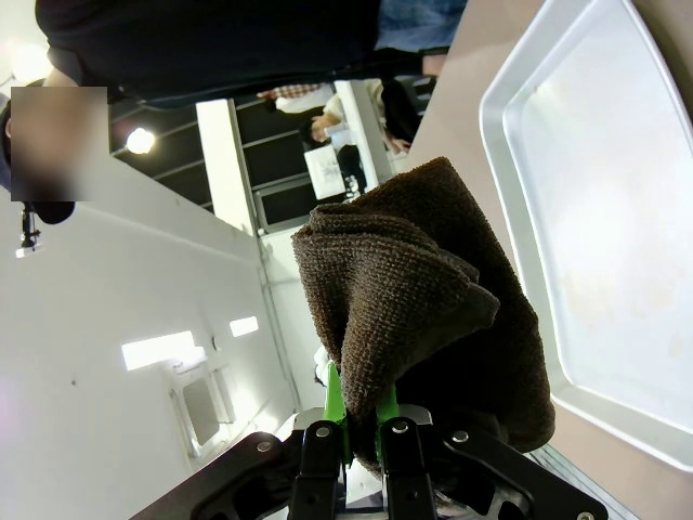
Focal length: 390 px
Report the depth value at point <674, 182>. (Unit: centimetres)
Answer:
Approximately 19.1 centimetres.
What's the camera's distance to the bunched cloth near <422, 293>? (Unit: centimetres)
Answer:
Approximately 10.8 centimetres.
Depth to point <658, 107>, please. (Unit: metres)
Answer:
Approximately 0.183 metres.
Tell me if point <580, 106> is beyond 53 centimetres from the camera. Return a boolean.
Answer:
False
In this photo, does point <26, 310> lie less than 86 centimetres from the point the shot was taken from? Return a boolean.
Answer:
False
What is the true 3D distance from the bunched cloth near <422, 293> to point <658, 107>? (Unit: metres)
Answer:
Approximately 0.226 metres.
